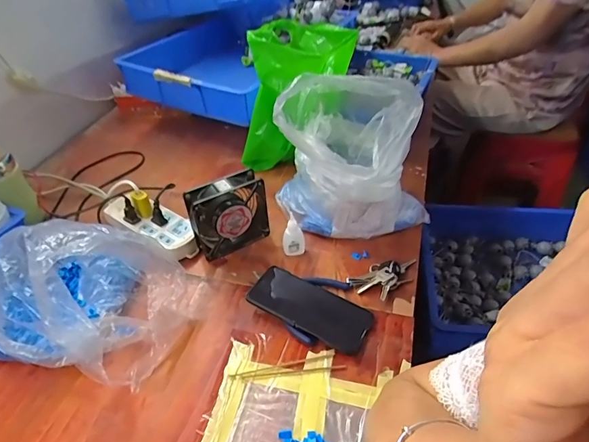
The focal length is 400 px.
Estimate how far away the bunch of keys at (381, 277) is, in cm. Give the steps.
Edge pixels: (356, 293), (416, 261)
Real size ~ 10.4 cm
Size in pixels = sqrt((416 - 356)**2 + (293 - 261)**2) = 68 px
Depth = focal length * real size / size in pixels = 400 * 10.4 / 68 = 61.2 cm
